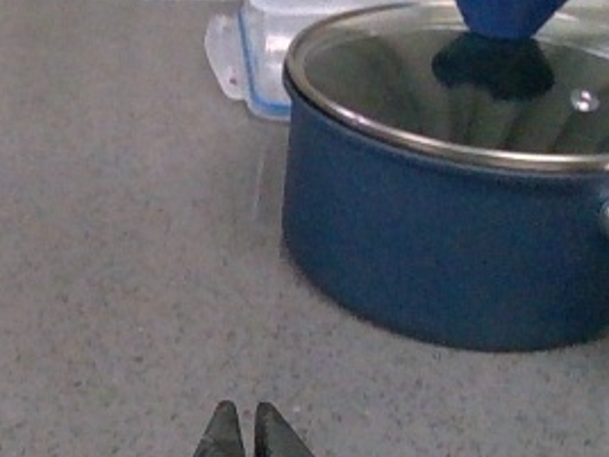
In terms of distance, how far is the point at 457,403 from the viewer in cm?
34.7

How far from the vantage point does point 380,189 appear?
347 millimetres

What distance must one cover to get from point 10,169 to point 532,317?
27.6 centimetres

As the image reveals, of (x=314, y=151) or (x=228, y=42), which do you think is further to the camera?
(x=228, y=42)

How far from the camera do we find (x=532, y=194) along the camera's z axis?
0.33 metres

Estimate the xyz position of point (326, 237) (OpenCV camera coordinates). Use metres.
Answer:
(0.008, 0.004, 0.381)

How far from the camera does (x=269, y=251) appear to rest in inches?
16.70

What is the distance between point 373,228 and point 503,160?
0.06m

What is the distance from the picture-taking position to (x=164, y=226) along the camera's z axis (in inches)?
17.17

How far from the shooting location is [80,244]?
41.5 centimetres

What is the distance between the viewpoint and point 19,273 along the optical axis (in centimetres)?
39.0

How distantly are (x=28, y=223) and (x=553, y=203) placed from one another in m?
0.24

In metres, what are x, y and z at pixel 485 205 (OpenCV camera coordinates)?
(0.062, -0.008, 0.334)

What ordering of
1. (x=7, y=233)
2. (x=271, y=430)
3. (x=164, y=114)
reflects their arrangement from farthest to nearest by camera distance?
(x=164, y=114)
(x=7, y=233)
(x=271, y=430)

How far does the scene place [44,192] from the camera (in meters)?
0.46

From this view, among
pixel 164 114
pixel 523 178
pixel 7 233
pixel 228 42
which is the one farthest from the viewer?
pixel 228 42

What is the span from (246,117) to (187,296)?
19.5 centimetres

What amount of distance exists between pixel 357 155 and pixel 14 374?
15.4 cm

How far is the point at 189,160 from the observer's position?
499 mm

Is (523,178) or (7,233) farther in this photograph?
(7,233)

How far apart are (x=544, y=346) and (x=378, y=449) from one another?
92 mm

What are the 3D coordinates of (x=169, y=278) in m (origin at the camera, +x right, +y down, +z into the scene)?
(-0.060, 0.022, 0.398)

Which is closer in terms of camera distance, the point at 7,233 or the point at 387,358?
the point at 387,358
